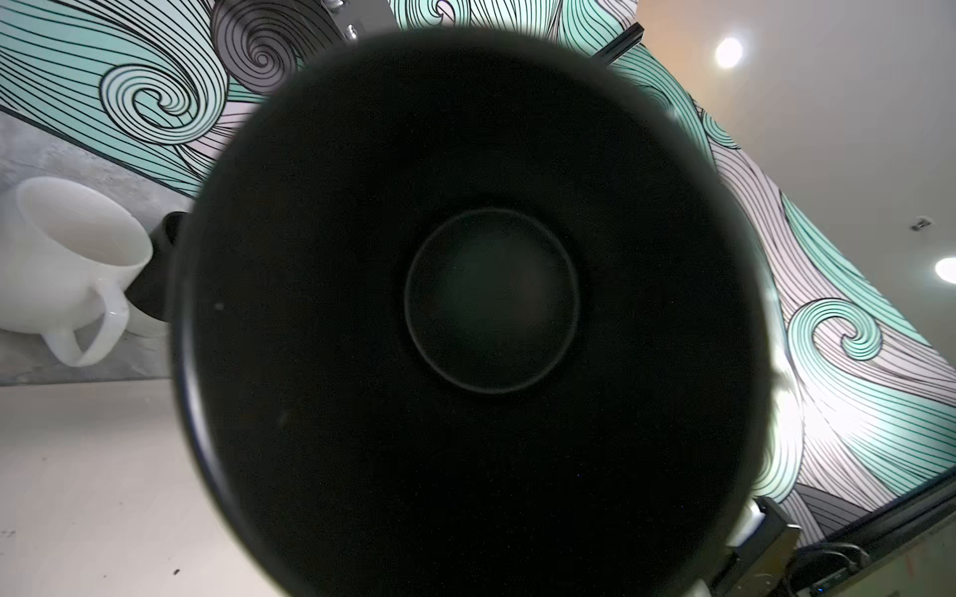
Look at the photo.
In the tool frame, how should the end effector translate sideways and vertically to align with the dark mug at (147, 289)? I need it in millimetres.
299 mm to the left / 38 mm down
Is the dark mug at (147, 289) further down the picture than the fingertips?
no
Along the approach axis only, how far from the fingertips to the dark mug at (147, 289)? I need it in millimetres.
229 mm
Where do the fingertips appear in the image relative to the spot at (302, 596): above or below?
above
